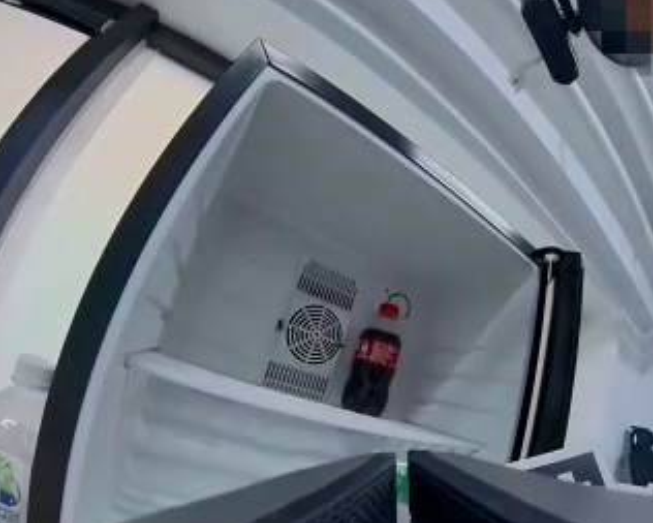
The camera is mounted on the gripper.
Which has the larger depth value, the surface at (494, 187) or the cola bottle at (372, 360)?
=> the surface at (494, 187)
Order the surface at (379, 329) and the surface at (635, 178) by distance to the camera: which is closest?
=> the surface at (379, 329)
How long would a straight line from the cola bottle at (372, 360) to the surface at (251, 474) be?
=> 21.4 cm
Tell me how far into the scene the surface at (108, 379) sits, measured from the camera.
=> 16.2 cm
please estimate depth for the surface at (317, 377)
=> 39.8 cm
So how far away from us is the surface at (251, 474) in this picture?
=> 34.3 cm
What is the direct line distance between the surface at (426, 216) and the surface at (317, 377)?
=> 24.8 cm
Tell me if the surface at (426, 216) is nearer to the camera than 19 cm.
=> no
